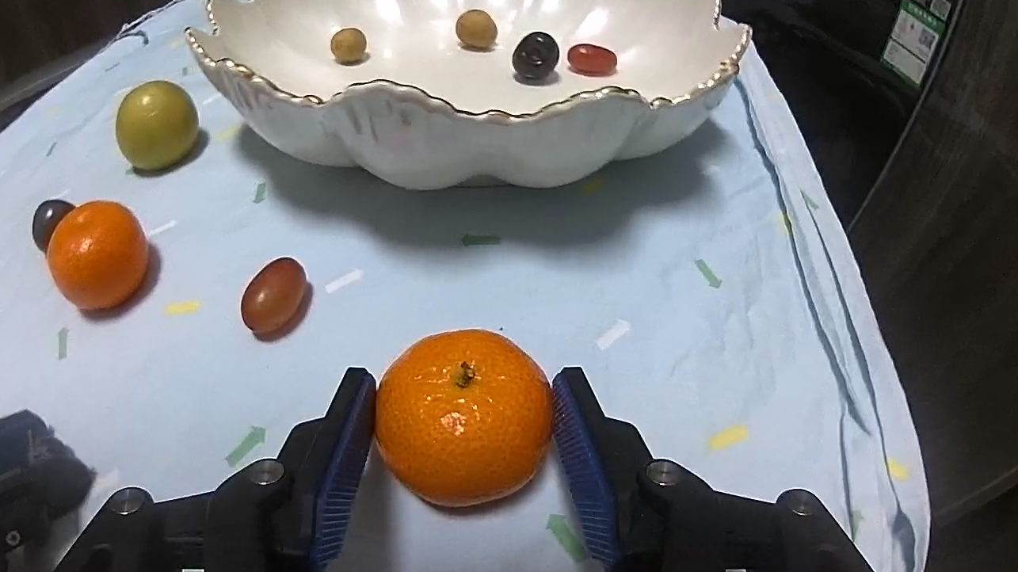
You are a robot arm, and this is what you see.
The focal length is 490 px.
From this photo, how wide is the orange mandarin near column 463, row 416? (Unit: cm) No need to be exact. Just about 4 cm.
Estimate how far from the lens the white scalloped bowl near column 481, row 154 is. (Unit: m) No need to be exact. About 0.15 m.
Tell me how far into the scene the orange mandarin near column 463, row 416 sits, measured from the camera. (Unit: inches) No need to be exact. Approximately 4 in.
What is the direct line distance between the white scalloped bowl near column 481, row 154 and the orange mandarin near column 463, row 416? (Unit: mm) Around 84 mm, point to point.
